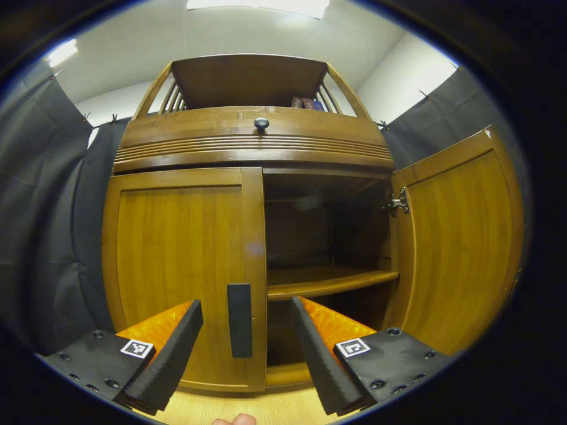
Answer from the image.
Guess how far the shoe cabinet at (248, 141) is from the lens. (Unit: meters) The shoe cabinet at (248, 141) appears at a camera distance of 0.301 m.
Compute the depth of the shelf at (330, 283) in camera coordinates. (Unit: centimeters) The z-distance from the camera to the shelf at (330, 283) is 31.6 cm.
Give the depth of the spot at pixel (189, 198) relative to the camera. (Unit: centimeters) Seen from the camera, the spot at pixel (189, 198) lies at a depth of 26.4 cm.
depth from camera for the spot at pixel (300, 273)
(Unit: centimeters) The spot at pixel (300, 273) appears at a camera distance of 46.2 cm.
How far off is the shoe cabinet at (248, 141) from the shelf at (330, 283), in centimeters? The distance from the shelf at (330, 283) to the shoe cabinet at (248, 141) is 31.8 cm.
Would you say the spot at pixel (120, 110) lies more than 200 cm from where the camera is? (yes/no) no
